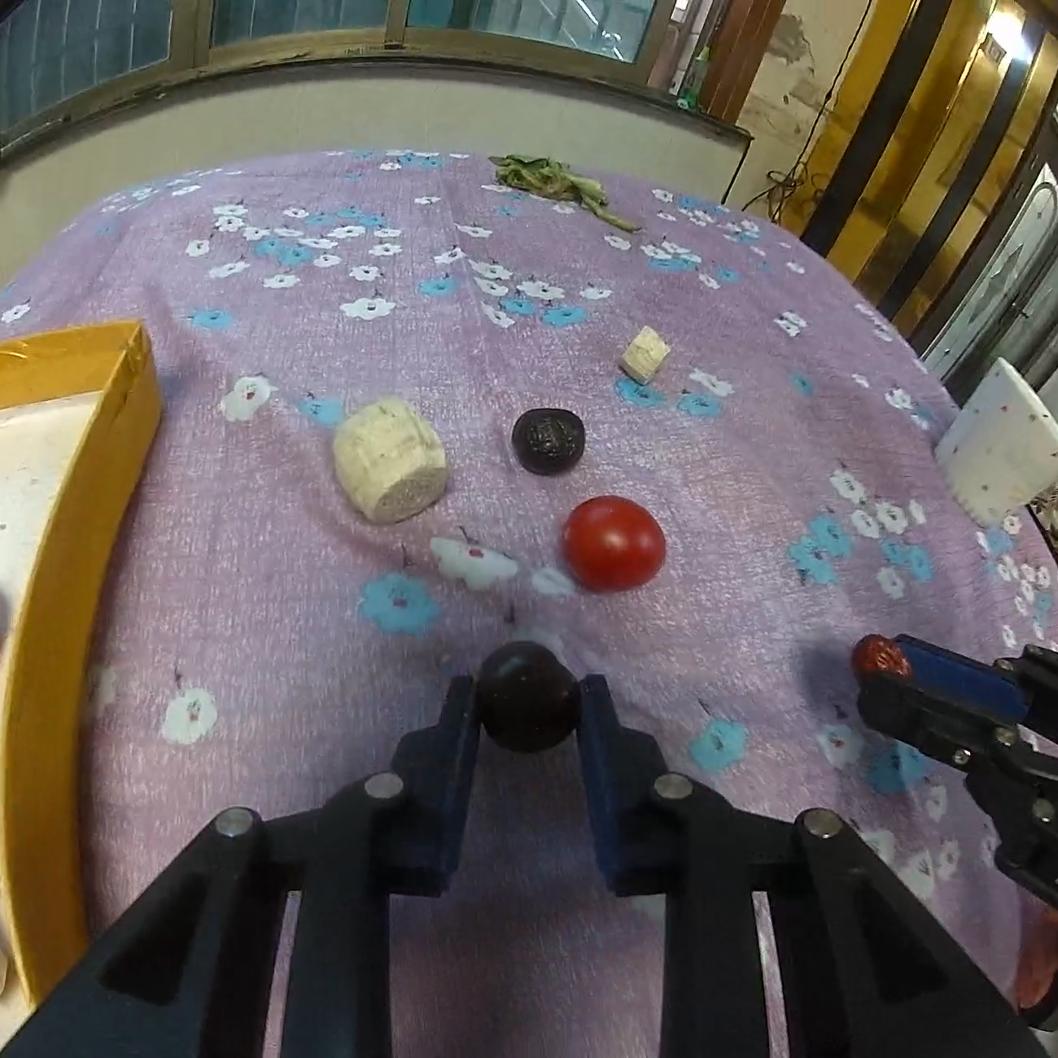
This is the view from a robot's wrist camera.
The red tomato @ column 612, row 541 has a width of 3.1 centimetres.
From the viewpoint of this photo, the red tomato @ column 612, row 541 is 14.4 centimetres away.
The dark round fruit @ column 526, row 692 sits 11.2 centimetres from the camera.
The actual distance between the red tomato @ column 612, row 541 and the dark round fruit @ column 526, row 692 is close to 5.4 centimetres.
